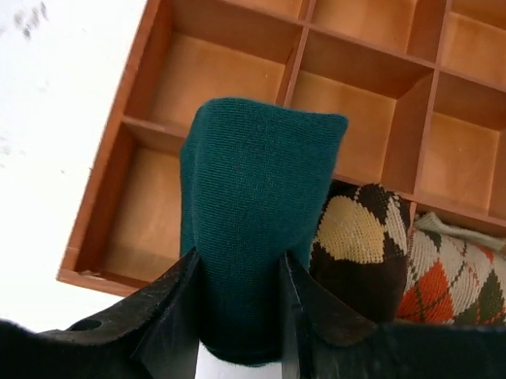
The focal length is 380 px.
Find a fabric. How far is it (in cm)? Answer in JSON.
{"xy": [258, 161], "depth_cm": 12.5}
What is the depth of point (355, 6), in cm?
27.6
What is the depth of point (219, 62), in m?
0.255
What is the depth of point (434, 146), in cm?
27.2
